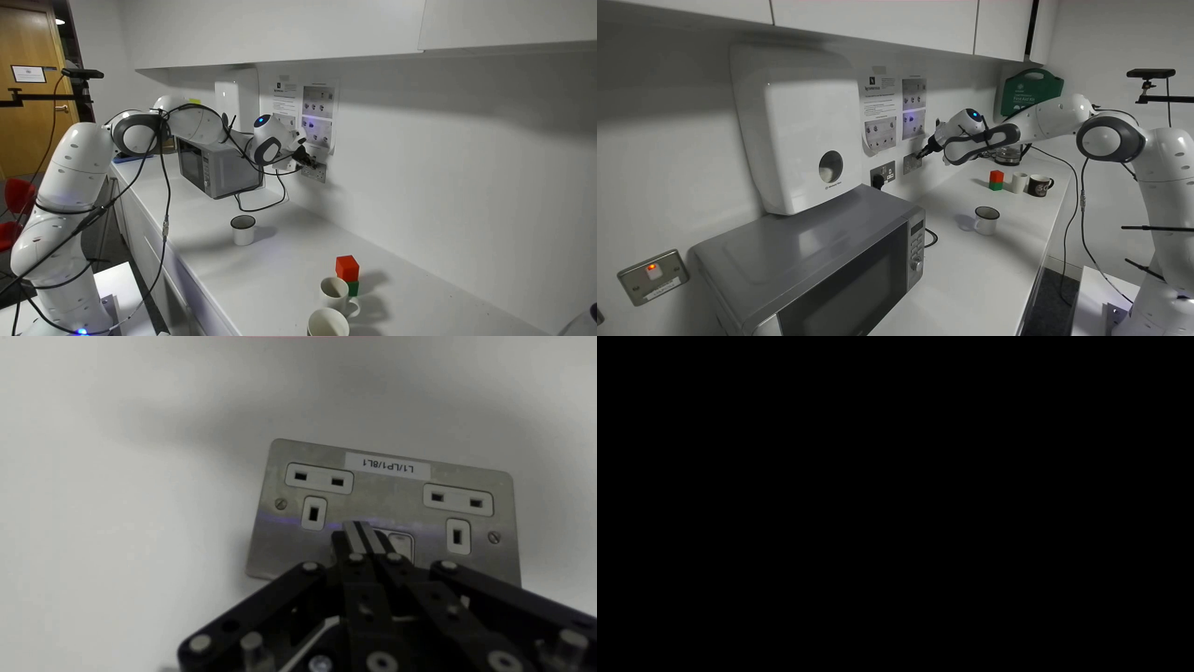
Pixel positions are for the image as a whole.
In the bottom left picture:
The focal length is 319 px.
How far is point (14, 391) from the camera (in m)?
0.213
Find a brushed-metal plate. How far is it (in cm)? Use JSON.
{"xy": [386, 497], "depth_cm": 18.6}
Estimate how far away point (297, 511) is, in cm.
18.3
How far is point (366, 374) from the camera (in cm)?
22.0
